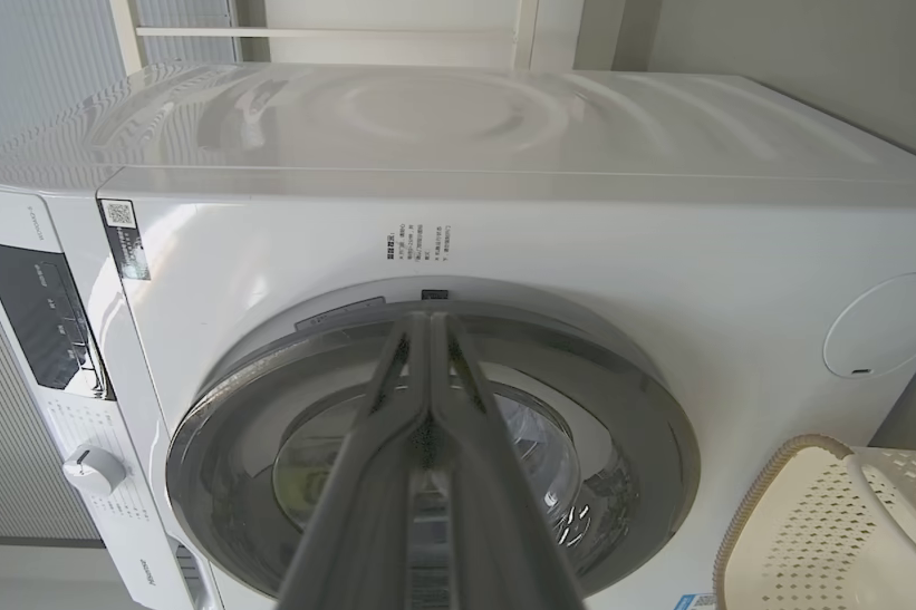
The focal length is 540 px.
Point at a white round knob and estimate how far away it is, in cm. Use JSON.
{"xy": [93, 467], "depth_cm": 48.7}
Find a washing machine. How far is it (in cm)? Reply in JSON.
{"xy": [697, 259], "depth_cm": 39.8}
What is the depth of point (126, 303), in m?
0.41
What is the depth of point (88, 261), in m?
0.39
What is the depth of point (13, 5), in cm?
101.4
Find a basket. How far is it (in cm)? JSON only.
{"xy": [851, 584], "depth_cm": 51.7}
